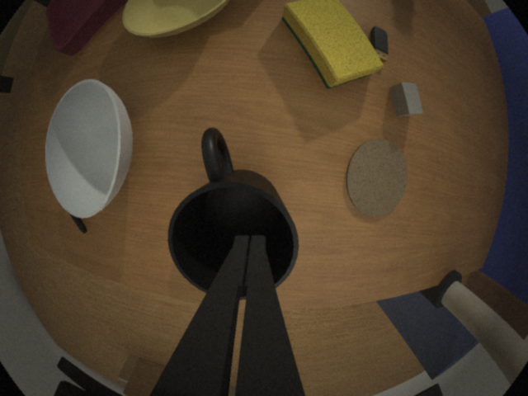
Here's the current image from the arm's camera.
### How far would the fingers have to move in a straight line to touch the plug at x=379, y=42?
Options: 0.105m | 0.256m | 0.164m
0.256m

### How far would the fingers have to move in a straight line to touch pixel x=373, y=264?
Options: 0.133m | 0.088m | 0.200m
0.200m

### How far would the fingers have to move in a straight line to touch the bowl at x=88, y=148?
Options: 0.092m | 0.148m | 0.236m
0.236m

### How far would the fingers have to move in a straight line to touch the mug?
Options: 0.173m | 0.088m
0.088m

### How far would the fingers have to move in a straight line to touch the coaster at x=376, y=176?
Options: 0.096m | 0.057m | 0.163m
0.163m

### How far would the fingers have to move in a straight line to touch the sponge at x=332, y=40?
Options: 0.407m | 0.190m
0.190m

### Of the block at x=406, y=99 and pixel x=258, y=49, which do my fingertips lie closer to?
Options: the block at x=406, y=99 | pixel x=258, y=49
pixel x=258, y=49

